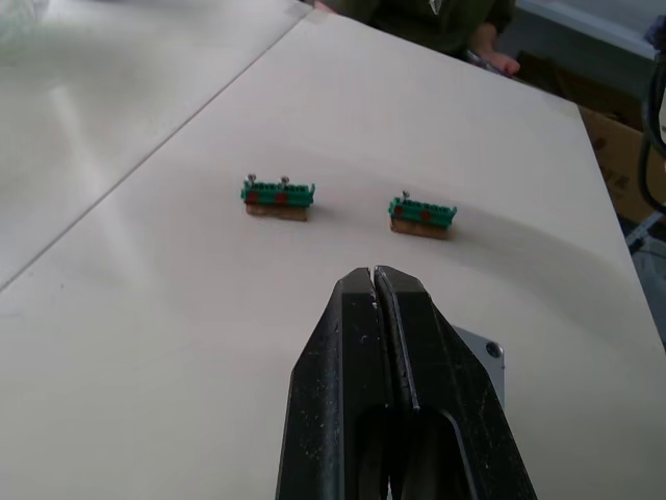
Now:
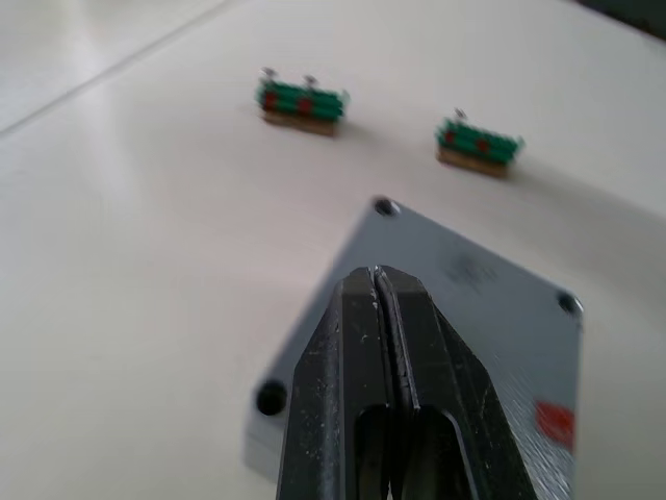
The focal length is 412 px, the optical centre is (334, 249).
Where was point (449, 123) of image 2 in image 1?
[396, 200]
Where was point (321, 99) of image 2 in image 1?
[294, 193]
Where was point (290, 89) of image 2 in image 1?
[269, 187]
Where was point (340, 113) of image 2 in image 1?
[311, 201]
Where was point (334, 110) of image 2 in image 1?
[306, 200]
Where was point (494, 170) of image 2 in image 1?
[438, 233]
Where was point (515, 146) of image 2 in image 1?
[451, 214]
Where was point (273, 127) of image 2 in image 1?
[255, 218]
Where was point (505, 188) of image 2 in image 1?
[448, 247]
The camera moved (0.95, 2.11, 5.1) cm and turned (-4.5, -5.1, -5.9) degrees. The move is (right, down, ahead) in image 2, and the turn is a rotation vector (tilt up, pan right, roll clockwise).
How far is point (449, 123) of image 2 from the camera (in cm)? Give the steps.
Match in image 1: (396, 200)
Lens distortion: small
Corrected for the turn = (396, 200) rotated by (4.5, 5.1, 5.9) degrees = (442, 174)
Disparity in y = 174 - 123 = 51 px
Pixels from centre = 174 - 249 = -75 px
Depth = (focal length * move down - pixels from centre * move ahead) / disparity = (412 * 2.11 - (-75) * 5.1) / 51 = (869.32 - (-382.5)) / 51 = 1251.82 / 51 = 24.5 cm
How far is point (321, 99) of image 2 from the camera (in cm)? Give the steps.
Match in image 1: (294, 193)
Lens distortion: small
Corrected for the turn = (294, 193) rotated by (4.5, 5.1, 5.9) degrees = (338, 158)
Disparity in y = 158 - 99 = 59 px
Pixels from centre = 158 - 249 = -91 px
Depth = (focal length * move down - pixels from centre * move ahead) / disparity = (412 * 2.11 - (-91) * 5.1) / 59 = (869.32 - (-464.1)) / 59 = 1333.42 / 59 = 22.6 cm
